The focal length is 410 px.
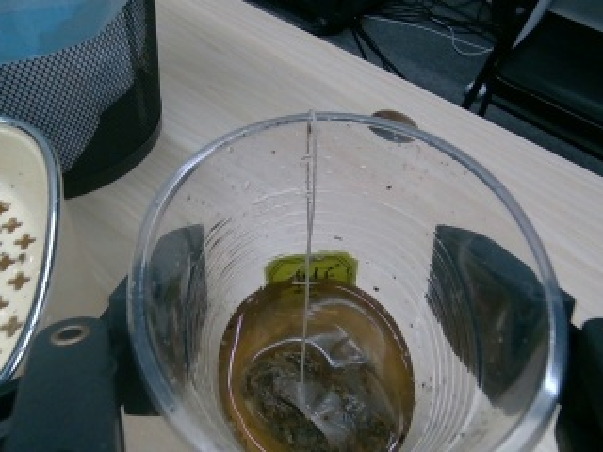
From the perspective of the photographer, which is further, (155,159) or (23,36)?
(155,159)

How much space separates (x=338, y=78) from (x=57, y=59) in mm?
300

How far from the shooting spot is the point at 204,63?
0.437 meters

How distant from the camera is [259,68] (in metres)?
0.445

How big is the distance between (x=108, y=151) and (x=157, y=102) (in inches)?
2.39

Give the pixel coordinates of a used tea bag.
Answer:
(311, 390)

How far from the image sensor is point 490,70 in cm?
99.5

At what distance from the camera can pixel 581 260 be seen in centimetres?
34.0

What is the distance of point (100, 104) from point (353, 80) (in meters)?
0.280

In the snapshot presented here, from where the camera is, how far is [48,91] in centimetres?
23.4

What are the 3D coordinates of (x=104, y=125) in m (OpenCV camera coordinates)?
(-0.139, -0.071, 0.281)

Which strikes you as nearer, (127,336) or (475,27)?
(127,336)

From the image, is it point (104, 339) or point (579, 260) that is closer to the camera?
point (104, 339)

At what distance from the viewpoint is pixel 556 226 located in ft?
1.177

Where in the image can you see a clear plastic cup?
[336,283]

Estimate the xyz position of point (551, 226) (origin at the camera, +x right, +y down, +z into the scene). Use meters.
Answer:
(0.212, 0.001, 0.358)

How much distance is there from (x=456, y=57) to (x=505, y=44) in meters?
0.905

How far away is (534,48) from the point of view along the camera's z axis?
104.2cm

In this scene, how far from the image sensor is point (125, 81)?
27.6 centimetres
